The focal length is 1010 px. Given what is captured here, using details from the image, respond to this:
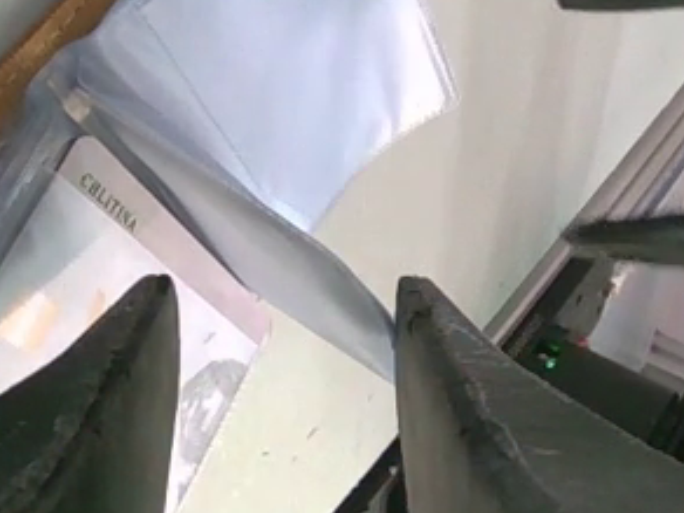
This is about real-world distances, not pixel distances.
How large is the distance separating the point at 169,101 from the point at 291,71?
3.3 cm

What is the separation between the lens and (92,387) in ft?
0.322

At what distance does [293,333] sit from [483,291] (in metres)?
0.145

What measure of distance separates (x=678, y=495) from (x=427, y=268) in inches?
9.91

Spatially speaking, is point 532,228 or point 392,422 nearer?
point 392,422

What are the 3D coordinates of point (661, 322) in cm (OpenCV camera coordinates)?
(24.3, 4.8, 78.6)

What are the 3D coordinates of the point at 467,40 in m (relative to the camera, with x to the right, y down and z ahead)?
(0.035, -0.060, 0.278)

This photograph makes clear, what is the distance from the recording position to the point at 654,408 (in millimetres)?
427

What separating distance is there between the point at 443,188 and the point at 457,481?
22.2 centimetres

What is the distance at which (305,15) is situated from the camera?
181 mm

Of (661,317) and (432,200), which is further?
(661,317)

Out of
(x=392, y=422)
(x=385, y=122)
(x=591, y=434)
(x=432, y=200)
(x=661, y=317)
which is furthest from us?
(x=661, y=317)

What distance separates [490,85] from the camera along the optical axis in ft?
1.013

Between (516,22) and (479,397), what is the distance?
227 mm

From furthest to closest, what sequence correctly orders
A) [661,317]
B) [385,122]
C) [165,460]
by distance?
[661,317] > [385,122] > [165,460]

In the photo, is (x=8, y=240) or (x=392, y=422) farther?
(x=392, y=422)

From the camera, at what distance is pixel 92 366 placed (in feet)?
0.342

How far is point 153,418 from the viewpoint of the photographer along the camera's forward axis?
12.1cm

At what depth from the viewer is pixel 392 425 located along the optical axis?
1.174 feet

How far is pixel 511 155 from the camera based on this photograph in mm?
350

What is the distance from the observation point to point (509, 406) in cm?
9.5

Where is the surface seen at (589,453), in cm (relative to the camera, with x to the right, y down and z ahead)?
(2.0, 1.6, 8.5)

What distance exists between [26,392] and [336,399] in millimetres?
209
